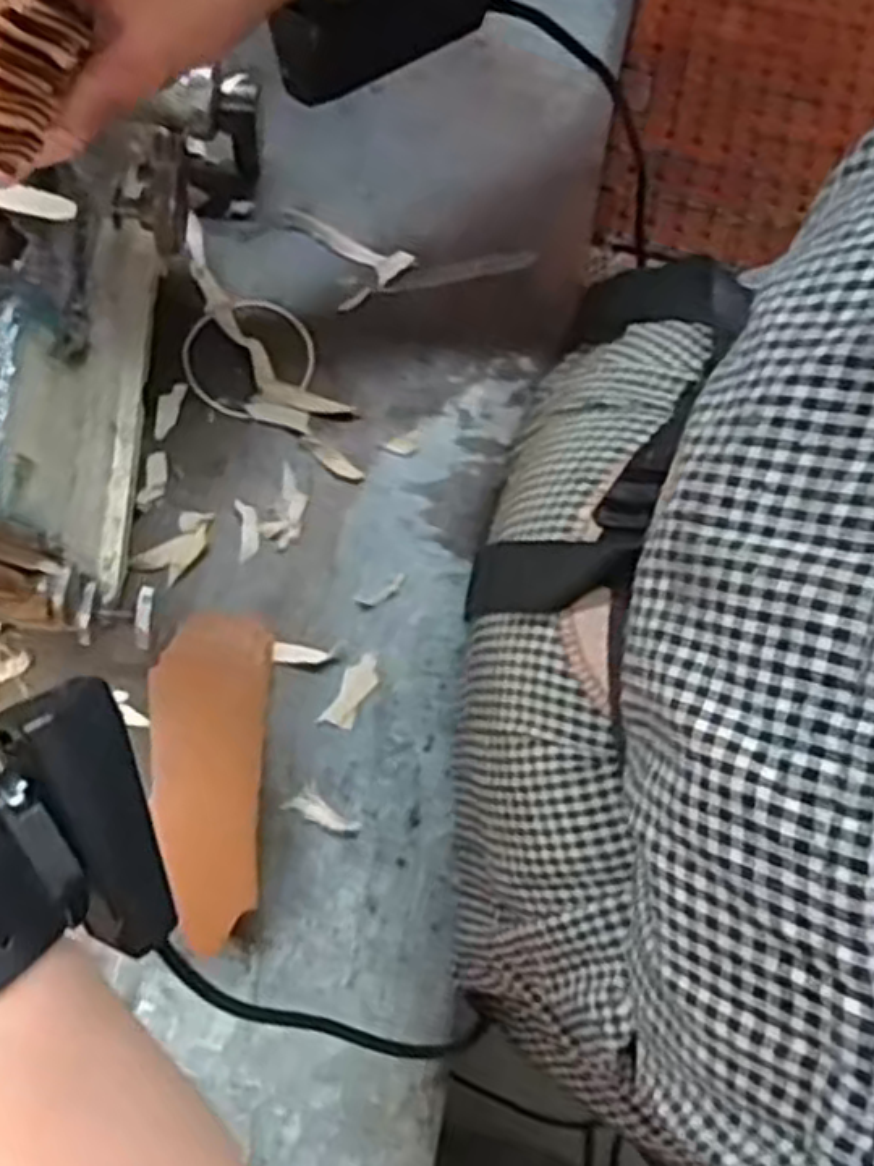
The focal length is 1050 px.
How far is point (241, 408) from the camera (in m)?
0.460
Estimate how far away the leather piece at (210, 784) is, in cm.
41.2
